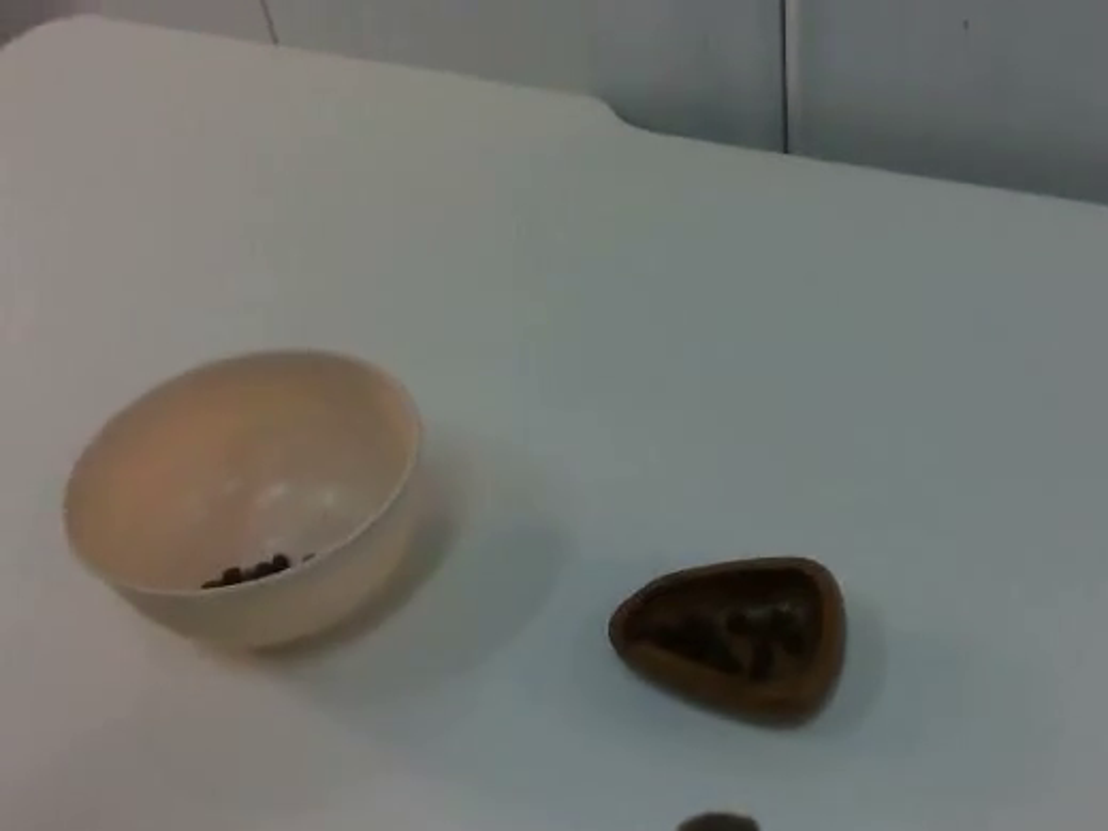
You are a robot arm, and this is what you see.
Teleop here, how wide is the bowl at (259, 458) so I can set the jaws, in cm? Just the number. 14.1
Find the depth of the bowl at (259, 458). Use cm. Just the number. 59.9
